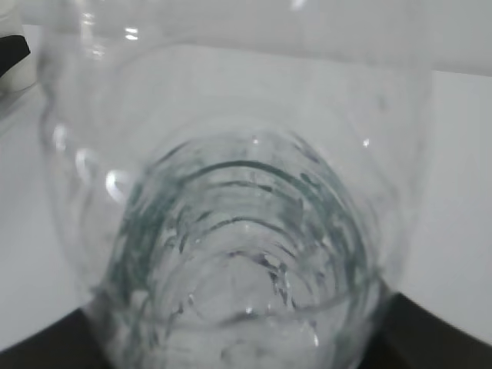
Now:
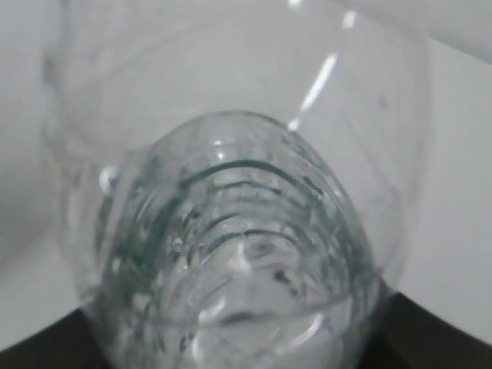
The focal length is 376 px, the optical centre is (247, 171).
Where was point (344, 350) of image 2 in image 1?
on the gripper
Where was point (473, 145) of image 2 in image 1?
out of view
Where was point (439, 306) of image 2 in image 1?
out of view
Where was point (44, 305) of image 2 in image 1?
out of view
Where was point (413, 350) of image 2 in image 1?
on the gripper
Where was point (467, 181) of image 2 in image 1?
out of view
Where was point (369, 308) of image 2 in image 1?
on the gripper
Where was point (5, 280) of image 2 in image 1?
out of view
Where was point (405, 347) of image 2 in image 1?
on the gripper
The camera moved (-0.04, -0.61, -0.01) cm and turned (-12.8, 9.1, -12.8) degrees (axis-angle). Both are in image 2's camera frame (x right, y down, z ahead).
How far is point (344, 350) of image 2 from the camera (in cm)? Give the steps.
Match in image 1: it moves with the camera, so can't triangulate
Depth ≈ 9.2 cm
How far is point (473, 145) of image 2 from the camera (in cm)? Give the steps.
Match in image 1: out of view, so can't triangulate
Depth ≈ 34.5 cm
